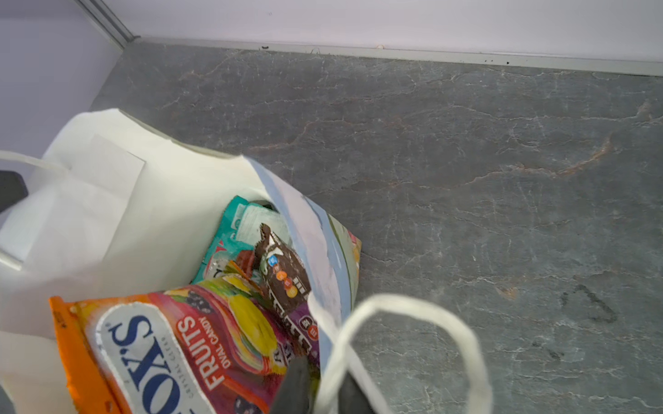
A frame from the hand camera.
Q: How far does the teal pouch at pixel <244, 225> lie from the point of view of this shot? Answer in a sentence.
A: The depth of the teal pouch at pixel <244, 225> is 26.1 centimetres.
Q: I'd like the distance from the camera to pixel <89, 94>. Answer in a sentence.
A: The z-distance from the camera to pixel <89, 94> is 63.7 centimetres.
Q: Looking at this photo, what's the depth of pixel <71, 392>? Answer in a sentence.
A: From the viewpoint of this photo, pixel <71, 392> is 13.2 centimetres away.
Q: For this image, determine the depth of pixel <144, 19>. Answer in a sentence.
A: The camera is separated from pixel <144, 19> by 61.8 centimetres.
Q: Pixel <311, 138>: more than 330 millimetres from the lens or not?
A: yes
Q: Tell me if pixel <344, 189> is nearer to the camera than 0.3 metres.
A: no
